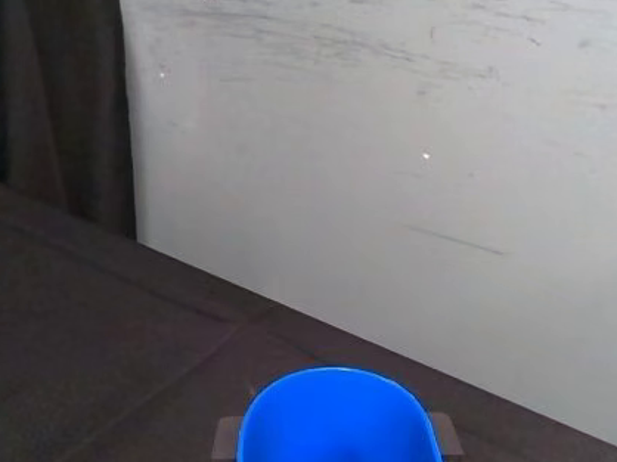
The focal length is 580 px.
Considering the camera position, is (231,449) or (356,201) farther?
(356,201)

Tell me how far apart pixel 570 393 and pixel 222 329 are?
1.444 feet

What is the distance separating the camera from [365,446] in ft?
0.597

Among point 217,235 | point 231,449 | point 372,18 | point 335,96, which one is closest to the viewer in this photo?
point 231,449

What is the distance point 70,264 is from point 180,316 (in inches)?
4.81

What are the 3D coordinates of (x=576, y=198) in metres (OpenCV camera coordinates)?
(0.263, -0.031, 0.576)

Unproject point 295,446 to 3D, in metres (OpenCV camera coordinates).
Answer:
(-0.004, 0.069, 0.182)

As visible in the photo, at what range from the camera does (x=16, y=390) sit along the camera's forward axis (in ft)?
1.101

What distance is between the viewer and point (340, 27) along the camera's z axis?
65.4 cm

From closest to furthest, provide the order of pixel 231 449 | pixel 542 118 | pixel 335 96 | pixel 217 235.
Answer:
pixel 231 449, pixel 542 118, pixel 335 96, pixel 217 235

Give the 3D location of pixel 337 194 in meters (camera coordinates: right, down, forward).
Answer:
(0.035, -0.045, 0.726)

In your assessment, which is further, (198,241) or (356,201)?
(198,241)

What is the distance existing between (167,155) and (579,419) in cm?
64.5

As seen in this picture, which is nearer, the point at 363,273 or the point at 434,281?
the point at 434,281

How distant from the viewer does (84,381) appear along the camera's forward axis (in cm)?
34.8

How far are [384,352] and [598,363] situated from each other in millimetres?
345

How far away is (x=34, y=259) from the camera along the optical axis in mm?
476

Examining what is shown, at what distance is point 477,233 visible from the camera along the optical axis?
643 millimetres

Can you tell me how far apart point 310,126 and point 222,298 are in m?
0.335

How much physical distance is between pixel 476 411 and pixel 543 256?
311 millimetres

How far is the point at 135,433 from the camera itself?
31.3 centimetres

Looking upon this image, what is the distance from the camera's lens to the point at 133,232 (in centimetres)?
91.2

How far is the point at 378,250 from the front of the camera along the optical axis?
0.721 meters
